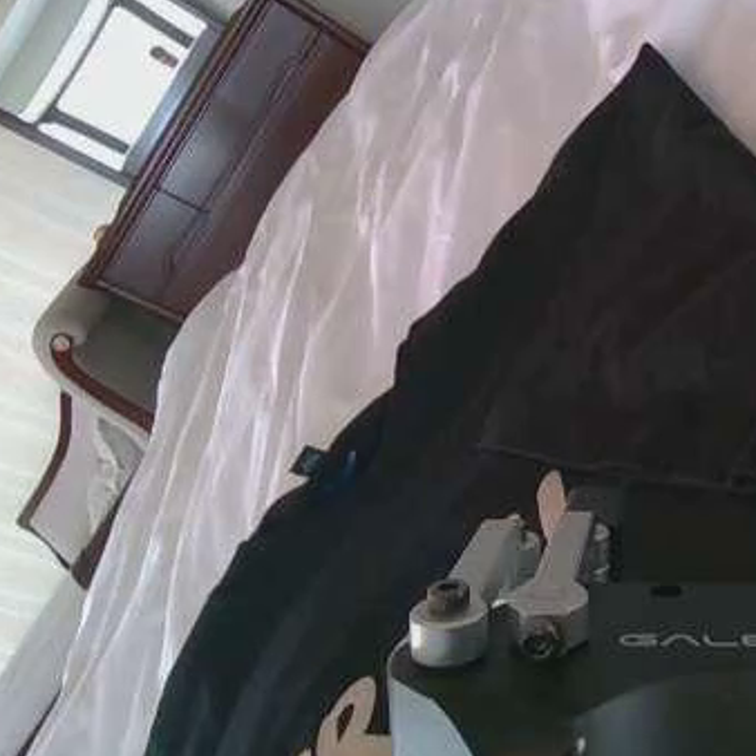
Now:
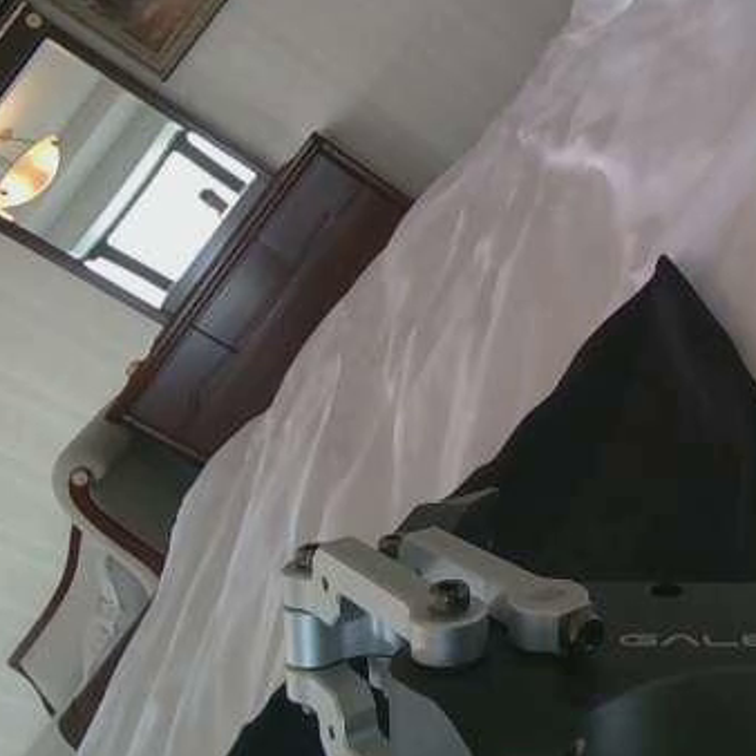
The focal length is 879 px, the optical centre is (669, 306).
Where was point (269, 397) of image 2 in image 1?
[242, 250]
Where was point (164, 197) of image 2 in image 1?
[111, 57]
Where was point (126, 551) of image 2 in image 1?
[116, 412]
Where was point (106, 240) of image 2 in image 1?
[56, 104]
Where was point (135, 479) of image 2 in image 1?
[117, 342]
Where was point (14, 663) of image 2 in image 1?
[23, 522]
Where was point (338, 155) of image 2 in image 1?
[291, 0]
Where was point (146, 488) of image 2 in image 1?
[129, 350]
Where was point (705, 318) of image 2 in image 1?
[694, 104]
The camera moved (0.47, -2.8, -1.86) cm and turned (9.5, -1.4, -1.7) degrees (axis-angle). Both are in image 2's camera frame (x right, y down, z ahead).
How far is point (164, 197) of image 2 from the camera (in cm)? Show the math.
In image 1: (111, 57)
Lens distortion: small
Without the rotation = (111, 57) rotated by (-9.5, 1.4, 1.7) degrees = (164, 196)
Parallax in y = 196 - 197 = -1 px, too small to triangulate
Depth by eye ≈ 306.5 cm
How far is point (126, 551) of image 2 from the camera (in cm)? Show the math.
In image 1: (116, 412)
Lens distortion: small
Without the rotation = (116, 412) rotated by (-9.5, 1.4, 1.7) degrees = (123, 545)
Parallax in y = 545 - 551 = -6 px, too small to triangulate
Depth by eye ≈ 261.8 cm
